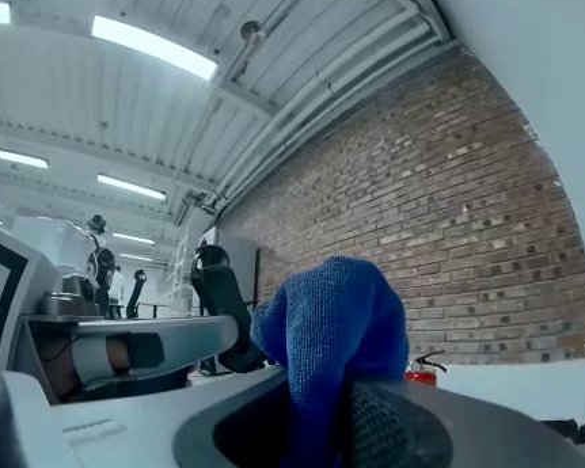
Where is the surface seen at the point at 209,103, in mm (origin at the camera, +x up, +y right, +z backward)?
(1435, -919, -2079)

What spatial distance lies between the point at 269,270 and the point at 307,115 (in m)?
1.570

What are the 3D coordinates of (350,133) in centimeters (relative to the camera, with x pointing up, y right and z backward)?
(87.2, 47.6, -166.2)

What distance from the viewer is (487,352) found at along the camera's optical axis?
555mm

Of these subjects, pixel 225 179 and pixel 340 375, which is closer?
pixel 340 375

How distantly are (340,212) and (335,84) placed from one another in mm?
1096

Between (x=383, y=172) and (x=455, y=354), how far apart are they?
1.165 meters

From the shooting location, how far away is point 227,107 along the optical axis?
218.2 centimetres

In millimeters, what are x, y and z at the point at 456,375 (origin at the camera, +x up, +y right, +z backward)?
(-622, 736, -611)

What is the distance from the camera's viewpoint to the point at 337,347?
7.9 cm

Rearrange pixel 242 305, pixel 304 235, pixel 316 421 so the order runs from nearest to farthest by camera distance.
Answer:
pixel 316 421 → pixel 242 305 → pixel 304 235

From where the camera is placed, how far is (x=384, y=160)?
1.315m

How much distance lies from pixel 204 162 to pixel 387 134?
2623 millimetres

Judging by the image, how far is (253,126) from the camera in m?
2.427

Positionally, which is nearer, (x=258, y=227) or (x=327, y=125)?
(x=327, y=125)

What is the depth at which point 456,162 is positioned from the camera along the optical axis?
2.990 feet

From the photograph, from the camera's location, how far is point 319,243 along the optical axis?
5.288ft

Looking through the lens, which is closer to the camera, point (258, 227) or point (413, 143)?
point (413, 143)

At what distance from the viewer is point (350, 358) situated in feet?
0.273

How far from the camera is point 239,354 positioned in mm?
1056

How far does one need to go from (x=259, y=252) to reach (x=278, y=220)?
455 mm

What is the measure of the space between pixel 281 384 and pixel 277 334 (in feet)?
0.083

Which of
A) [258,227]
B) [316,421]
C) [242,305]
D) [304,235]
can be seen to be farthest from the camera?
[258,227]
